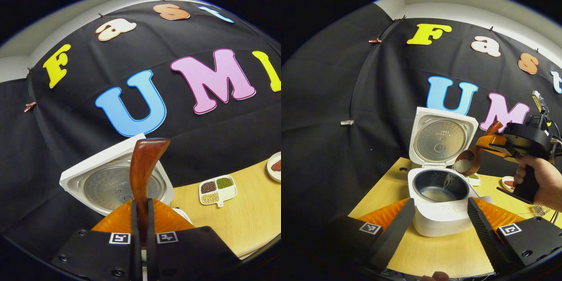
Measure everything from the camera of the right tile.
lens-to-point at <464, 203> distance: 278mm.
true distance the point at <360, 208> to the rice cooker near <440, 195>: 337mm.
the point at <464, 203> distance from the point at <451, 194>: 204mm.
